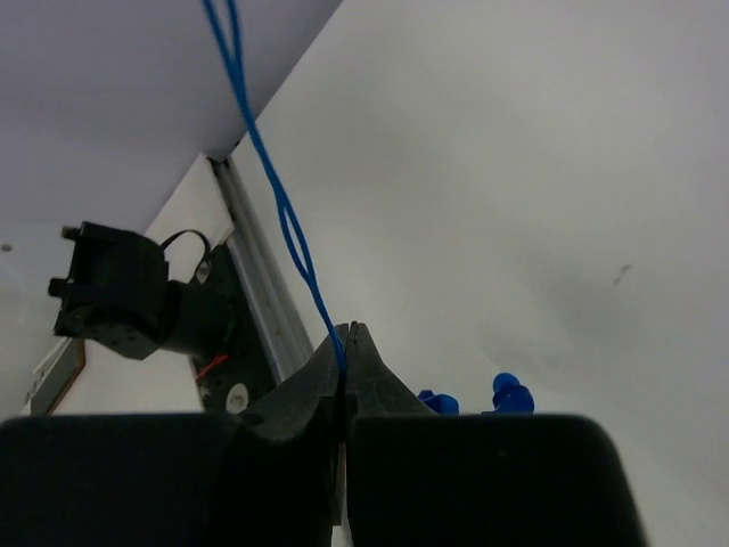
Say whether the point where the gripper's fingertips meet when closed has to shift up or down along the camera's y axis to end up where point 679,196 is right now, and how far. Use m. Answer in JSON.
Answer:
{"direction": "up", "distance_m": 0.057}

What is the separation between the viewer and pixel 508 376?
0.738ft

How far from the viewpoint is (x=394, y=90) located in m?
0.376

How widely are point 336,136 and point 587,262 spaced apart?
0.260 m

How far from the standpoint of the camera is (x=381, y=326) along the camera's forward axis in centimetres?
30.7

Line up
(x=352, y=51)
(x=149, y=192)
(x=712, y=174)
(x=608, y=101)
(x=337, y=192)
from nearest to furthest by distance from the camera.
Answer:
1. (x=712, y=174)
2. (x=608, y=101)
3. (x=337, y=192)
4. (x=352, y=51)
5. (x=149, y=192)

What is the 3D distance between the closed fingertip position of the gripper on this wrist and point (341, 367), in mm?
45

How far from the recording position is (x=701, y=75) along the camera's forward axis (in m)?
0.219

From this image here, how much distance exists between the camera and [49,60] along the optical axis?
0.480m

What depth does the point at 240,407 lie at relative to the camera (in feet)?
1.228

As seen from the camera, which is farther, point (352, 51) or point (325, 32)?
point (325, 32)

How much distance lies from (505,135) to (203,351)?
1.001 ft

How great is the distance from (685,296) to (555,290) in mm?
57

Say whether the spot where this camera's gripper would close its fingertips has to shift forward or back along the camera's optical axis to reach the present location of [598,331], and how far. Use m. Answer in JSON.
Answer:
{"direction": "forward", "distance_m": 0.066}

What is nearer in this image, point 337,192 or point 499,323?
point 499,323

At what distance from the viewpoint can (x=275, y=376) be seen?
0.359m

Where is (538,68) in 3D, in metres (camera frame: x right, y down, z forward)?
(0.110, -0.133, 0.286)

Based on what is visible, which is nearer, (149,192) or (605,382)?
(605,382)

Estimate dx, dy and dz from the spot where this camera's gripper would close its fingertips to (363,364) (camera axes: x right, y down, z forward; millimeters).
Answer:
(5, 1, -42)

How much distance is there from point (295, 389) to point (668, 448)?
0.569 ft

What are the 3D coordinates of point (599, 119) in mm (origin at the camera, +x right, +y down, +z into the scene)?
(129, -87, 248)

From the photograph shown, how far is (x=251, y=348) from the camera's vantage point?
1.278 ft

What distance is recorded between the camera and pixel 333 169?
0.400 meters

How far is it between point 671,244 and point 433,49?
0.243 meters

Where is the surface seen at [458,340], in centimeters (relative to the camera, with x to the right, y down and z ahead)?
(5.4, 3.7, 26.4)

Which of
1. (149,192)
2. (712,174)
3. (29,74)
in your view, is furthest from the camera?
(149,192)

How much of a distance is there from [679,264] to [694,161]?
0.052 meters
